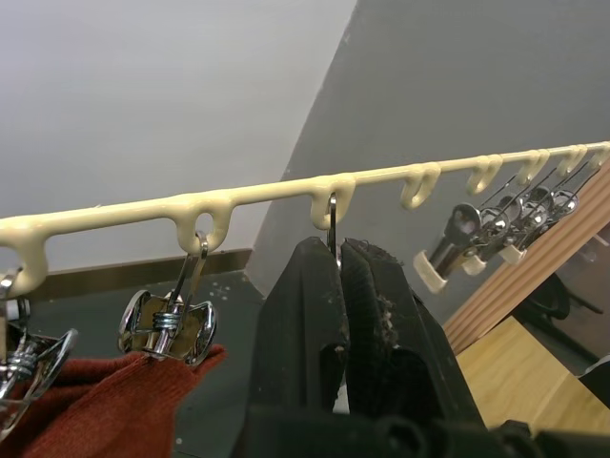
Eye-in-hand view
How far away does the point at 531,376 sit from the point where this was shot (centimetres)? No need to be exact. 40 cm
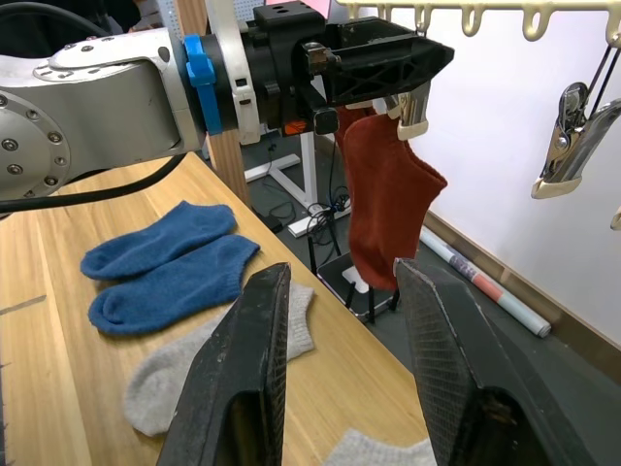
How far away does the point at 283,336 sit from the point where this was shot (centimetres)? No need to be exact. 8 cm
